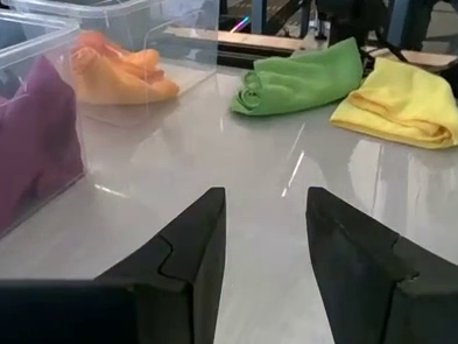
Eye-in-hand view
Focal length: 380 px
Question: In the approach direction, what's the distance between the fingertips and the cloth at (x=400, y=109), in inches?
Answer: 13.8

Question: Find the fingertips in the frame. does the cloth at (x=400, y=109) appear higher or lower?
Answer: higher

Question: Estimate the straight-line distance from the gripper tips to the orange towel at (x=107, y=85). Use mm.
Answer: 392

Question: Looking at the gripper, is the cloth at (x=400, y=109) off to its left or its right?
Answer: right

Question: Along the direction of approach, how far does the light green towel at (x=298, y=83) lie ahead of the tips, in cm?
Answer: 40.3

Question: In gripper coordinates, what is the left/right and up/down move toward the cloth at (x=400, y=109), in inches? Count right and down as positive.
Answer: (7.5, 2.5)

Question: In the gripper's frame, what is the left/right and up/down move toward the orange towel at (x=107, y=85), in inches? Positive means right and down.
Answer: (-6.5, 1.4)

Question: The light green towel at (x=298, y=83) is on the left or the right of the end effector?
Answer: right

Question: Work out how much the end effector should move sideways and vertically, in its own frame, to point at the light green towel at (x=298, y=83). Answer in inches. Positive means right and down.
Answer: (2.8, 1.7)

